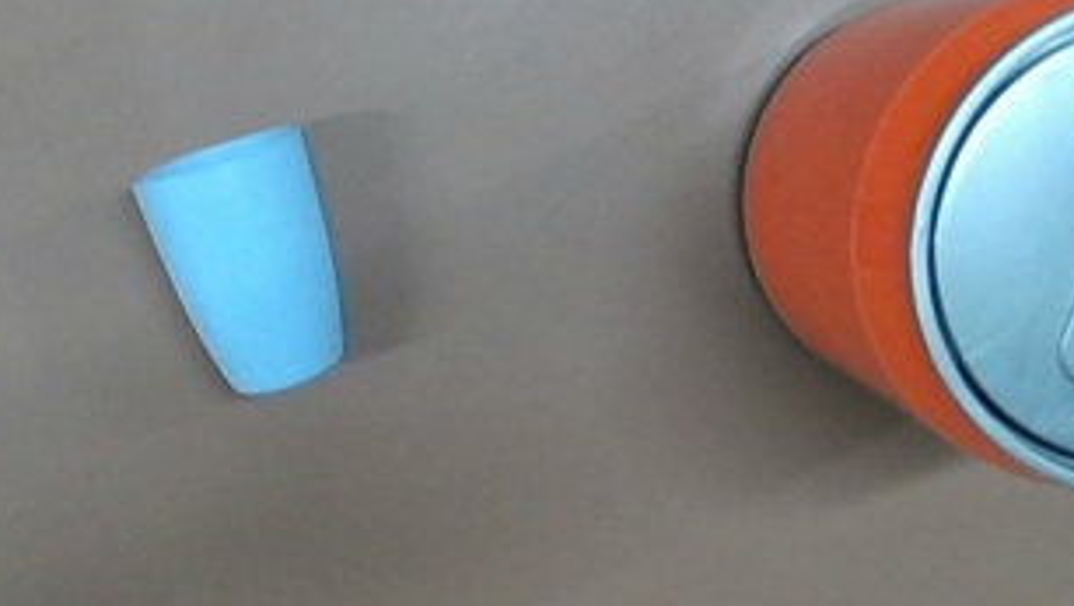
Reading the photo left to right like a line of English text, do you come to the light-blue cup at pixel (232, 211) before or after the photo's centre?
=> before
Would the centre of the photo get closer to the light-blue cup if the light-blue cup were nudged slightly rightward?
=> yes
